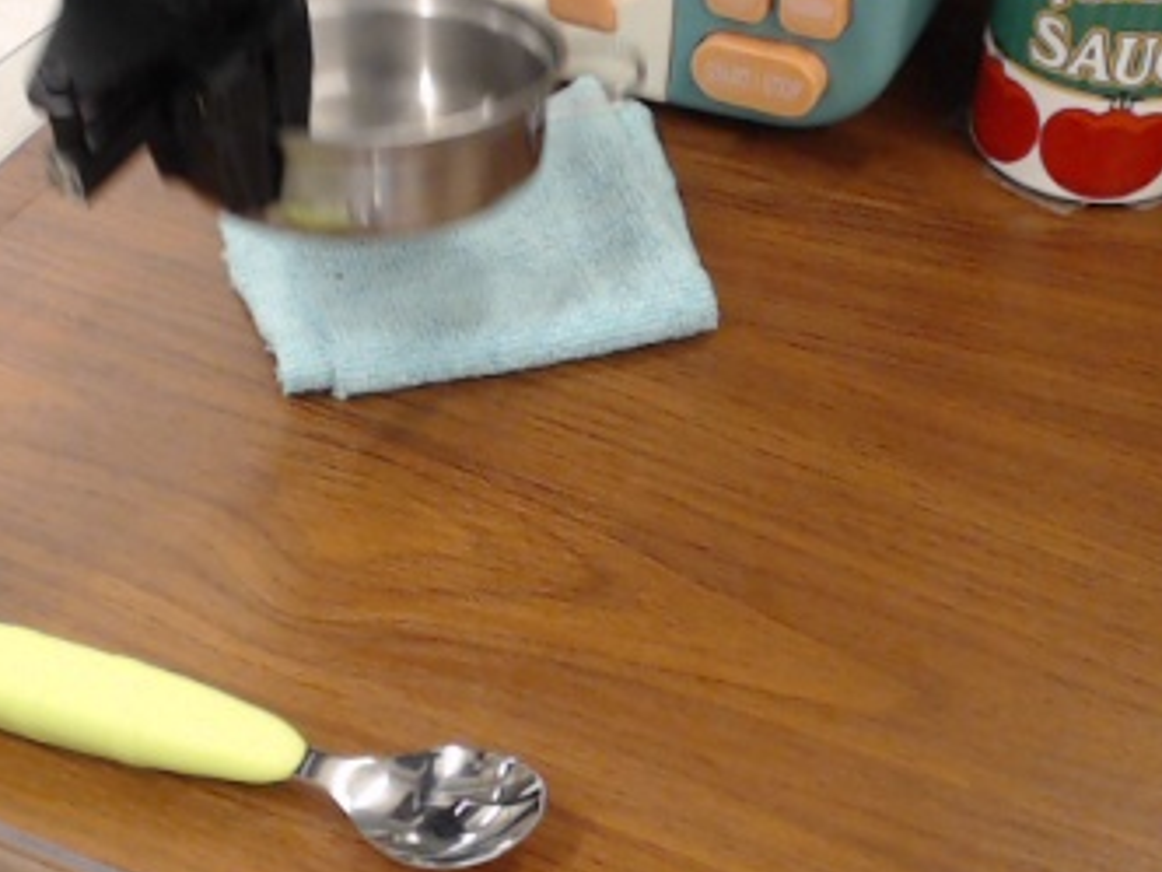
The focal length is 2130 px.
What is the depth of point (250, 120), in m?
0.457
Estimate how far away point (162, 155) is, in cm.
47.9
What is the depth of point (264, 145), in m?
0.491
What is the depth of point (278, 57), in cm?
46.2
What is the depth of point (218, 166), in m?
0.459
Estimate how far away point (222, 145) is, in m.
0.452
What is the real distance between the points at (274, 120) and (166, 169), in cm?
2.7
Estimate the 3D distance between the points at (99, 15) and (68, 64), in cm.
1.4
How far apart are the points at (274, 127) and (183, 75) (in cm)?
4.8
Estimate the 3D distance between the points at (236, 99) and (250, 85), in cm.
0.5
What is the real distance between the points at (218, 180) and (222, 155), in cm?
1.0
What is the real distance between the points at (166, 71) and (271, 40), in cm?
2.7
